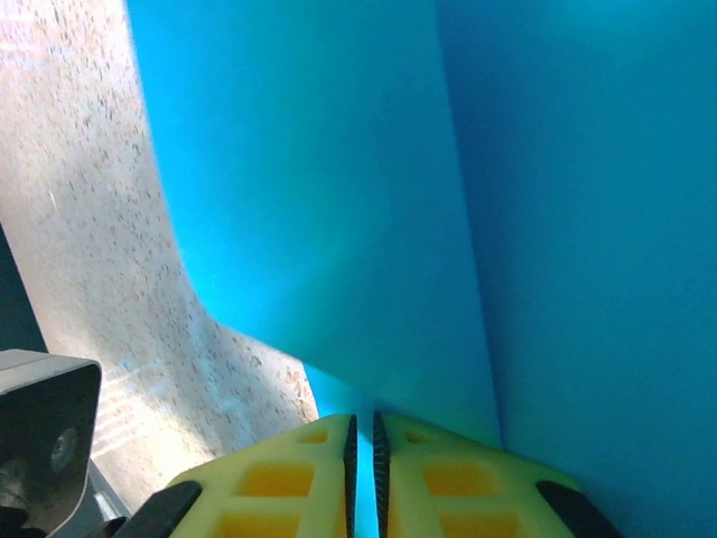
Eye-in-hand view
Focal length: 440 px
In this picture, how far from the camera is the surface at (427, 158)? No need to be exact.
approx. 7 centimeters

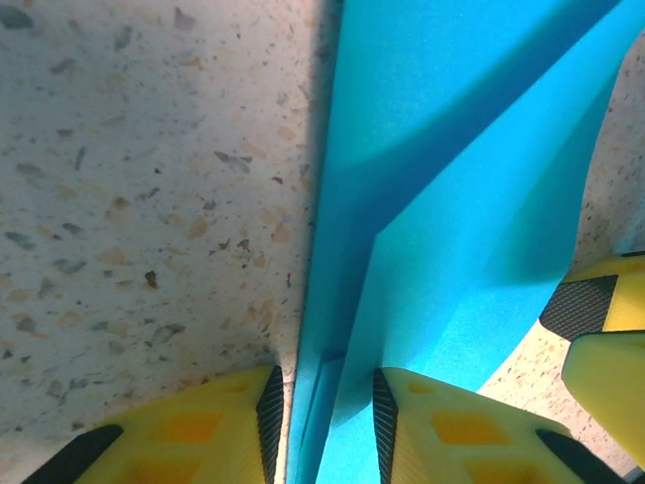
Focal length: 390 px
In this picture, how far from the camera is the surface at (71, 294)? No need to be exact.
approx. 7 centimeters

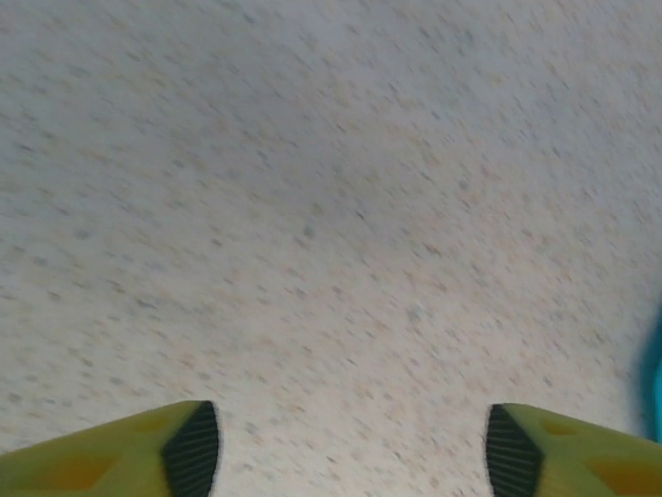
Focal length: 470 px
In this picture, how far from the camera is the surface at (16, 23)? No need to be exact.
approx. 20 centimeters

